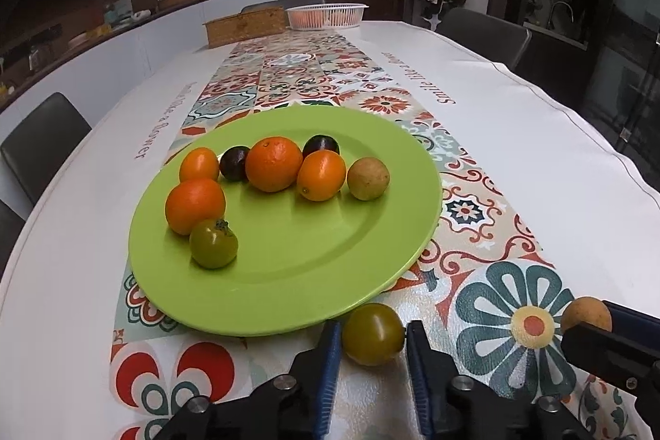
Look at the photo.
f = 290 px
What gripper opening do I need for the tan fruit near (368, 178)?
Approximately 0.027 metres

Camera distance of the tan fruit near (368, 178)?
Approximately 0.171 metres

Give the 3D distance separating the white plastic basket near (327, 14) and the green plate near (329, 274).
Approximately 0.896 metres

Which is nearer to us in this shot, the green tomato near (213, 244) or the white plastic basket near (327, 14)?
The green tomato

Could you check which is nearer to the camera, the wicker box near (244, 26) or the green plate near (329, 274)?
The green plate

